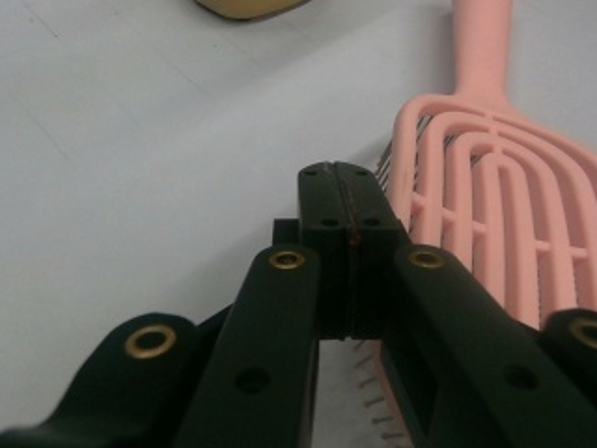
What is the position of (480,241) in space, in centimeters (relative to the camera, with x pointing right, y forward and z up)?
(4.9, 10.6, -0.5)

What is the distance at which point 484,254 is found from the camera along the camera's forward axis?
104mm

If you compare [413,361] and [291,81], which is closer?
[413,361]

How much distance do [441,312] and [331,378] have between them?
6.2 centimetres

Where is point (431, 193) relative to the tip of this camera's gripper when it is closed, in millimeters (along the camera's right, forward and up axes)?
(25, -9, 3)

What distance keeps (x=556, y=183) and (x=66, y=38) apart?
0.210 meters

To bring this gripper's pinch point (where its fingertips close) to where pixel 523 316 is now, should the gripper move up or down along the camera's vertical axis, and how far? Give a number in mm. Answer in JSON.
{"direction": "down", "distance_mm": 25}

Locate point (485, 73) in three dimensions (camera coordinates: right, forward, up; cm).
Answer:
(7.4, 15.6, 5.9)

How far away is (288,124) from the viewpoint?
0.168 metres

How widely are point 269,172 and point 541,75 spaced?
145 mm

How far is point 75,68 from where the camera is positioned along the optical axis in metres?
0.179

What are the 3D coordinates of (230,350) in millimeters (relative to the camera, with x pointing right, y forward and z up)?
(-10, 57, -18)

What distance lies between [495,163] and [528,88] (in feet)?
0.311

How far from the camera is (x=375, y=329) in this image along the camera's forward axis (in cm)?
8.6

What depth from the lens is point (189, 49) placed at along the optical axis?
188mm

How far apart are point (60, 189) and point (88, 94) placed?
4.8 cm

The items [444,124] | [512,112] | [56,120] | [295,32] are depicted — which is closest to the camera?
[444,124]

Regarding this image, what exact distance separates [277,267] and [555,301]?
0.238ft

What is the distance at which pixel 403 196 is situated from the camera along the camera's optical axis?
0.314 ft

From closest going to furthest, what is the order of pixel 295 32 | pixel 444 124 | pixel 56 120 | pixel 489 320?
pixel 489 320, pixel 444 124, pixel 56 120, pixel 295 32

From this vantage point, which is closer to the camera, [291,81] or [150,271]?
[150,271]

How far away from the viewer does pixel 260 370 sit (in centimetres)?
5.4

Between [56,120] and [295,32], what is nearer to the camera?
[56,120]

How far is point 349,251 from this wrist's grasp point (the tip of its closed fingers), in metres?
0.026

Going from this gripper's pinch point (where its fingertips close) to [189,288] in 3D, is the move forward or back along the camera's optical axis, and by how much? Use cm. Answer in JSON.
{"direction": "forward", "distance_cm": 2.4}

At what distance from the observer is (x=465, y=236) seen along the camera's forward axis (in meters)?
0.104

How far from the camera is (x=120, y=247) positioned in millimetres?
137
